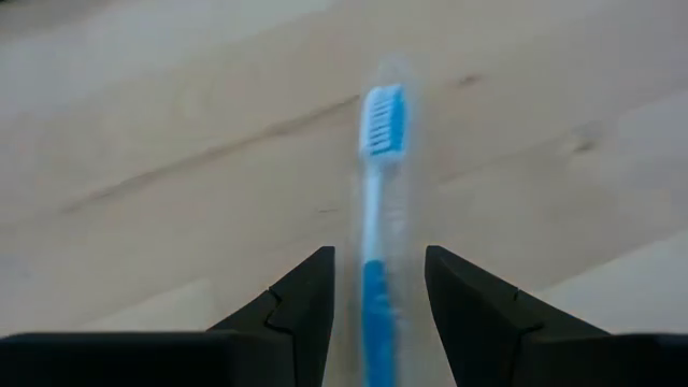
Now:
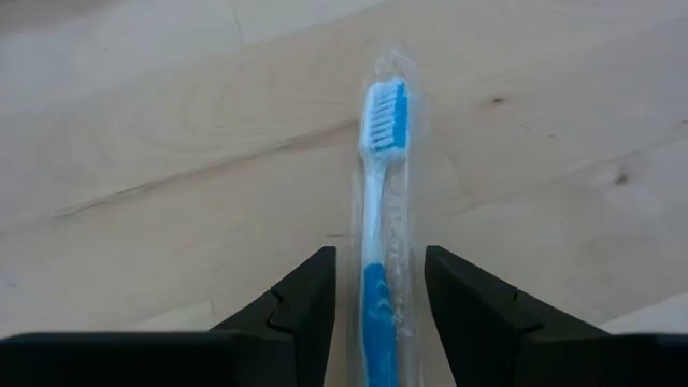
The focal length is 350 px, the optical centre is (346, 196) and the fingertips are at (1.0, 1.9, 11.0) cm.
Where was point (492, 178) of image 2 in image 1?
[468, 152]
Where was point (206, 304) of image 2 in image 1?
[202, 283]
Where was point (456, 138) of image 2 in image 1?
[435, 116]
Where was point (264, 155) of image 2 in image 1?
[259, 141]
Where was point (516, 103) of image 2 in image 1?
[488, 81]
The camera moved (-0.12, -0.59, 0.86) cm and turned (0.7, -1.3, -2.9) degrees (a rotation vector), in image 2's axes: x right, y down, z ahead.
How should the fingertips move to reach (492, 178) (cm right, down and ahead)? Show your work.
Match in image 1: (468, 152)
Lens distortion: small
Without the rotation = (468, 152) rotated by (-0.7, 1.3, 2.9) degrees = (479, 162)
Parallax in y = 162 − 178 = -16 px
Pixels from centre = 162 − 196 = -34 px
Depth = (focal length × move down − pixels from centre × move ahead) ÷ parallax = (350 × (-0.59) − (-34) × 0.86) ÷ (-16) = (-206.5 − (-29.24)) ÷ (-16) = -177.26 ÷ (-16) = 11.1 cm
Right of the camera = (x − centre x) × depth ÷ focal length = (492 − 346) × 11.1 ÷ 350 = 4.6 cm
Down from the camera = (y − centre y) × depth ÷ focal length = (178 − 196) × 11.1 ÷ 350 = -0.6 cm
From the fingertips = (right, down, depth) − fingertips = (4.6, -0.6, 11.1) − (1.0, 1.9, 11.0) = (3.6, -2.5, 0.1) cm
Between the fingers? no
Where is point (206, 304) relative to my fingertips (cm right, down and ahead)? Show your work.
Match in image 1: (202, 283)
Lens distortion: small
Without the rotation = (202, 283) rotated by (-0.7, 1.3, 2.9) degrees = (207, 280)
Parallax in y = 280 − 304 = -24 px
Pixels from centre = 280 − 196 = 84 px
Depth = (focal length × move down − pixels from centre × move ahead) ÷ parallax = (350 × (-0.59) − 84 × 0.86) ÷ (-24) = (-206.5 − 72.24) ÷ (-24) = -278.74 ÷ (-24) = 11.6 cm
Right of the camera = (x − centre x) × depth ÷ focal length = (206 − 346) × 11.6 ÷ 350 = -4.6 cm
Down from the camera = (y − centre y) × depth ÷ focal length = (304 − 196) × 11.6 ÷ 350 = 3.6 cm
From the fingertips = (right, down, depth) − fingertips = (-4.6, 3.6, 11.6) − (1.0, 1.9, 11.0) = (-5.6, 1.7, 0.6) cm
Between the fingers? no
